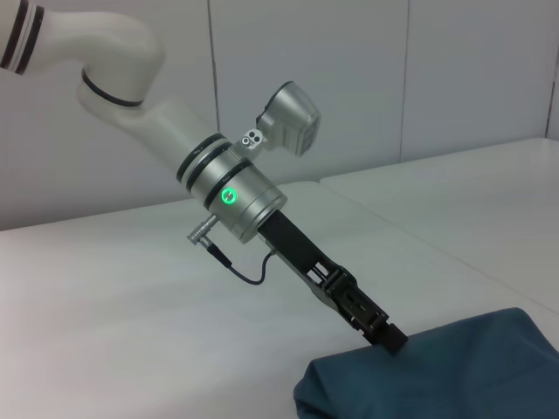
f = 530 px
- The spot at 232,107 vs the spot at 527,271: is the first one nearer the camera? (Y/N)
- N
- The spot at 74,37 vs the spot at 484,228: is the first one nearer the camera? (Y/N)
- Y
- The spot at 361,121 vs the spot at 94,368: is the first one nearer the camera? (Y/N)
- N
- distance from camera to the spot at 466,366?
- 0.473 metres
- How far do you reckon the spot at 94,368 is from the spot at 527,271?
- 0.496 metres
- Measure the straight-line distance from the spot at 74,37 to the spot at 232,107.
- 0.504 metres
